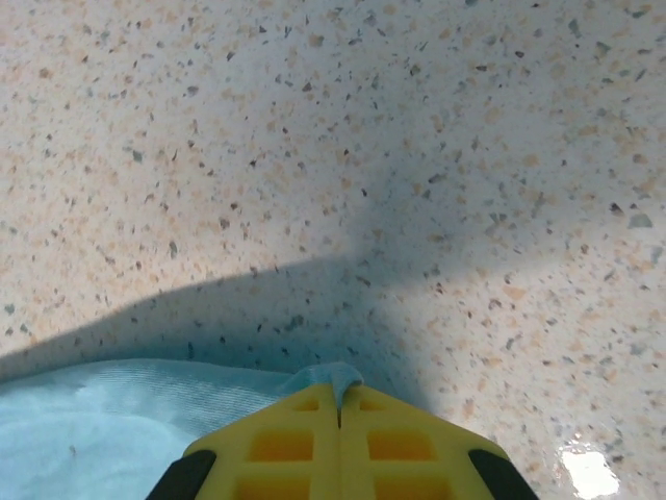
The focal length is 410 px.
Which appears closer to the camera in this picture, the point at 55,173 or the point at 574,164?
the point at 574,164

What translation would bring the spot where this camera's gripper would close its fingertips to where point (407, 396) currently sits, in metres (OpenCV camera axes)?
(0.021, 0.009, 0.033)

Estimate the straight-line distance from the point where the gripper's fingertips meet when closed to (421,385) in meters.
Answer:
0.04

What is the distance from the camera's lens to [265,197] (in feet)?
0.41

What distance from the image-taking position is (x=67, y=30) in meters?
0.13

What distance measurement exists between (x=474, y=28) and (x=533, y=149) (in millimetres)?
36

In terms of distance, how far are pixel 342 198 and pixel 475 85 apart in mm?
47

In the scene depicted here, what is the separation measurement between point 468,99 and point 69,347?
157mm

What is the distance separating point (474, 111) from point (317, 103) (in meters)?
0.04

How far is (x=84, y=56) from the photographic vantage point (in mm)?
129

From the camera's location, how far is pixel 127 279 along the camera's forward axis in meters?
0.14

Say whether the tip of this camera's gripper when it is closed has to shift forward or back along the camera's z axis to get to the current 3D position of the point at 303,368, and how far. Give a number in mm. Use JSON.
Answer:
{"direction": "forward", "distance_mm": 36}

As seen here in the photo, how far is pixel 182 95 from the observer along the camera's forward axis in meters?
0.12

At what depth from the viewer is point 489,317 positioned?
0.12 meters

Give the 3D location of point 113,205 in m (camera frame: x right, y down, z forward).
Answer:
(-0.073, -0.016, 0.135)

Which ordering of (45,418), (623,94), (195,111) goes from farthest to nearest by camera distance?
(45,418)
(195,111)
(623,94)

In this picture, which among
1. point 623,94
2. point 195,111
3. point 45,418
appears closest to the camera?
point 623,94

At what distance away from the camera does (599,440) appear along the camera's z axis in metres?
0.12

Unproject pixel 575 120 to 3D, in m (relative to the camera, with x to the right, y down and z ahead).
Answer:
(0.064, -0.035, 0.107)

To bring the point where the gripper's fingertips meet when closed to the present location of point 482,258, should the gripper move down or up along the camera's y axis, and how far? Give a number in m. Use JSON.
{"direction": "up", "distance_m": 0.033}

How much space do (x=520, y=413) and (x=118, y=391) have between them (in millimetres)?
127

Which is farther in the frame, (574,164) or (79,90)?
(79,90)

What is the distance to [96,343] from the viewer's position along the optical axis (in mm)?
144

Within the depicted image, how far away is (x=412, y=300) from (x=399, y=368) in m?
0.02

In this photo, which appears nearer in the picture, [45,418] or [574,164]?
[574,164]

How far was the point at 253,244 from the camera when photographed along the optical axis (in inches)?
5.03

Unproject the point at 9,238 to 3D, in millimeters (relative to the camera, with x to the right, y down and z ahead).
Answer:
(-116, -6, 144)
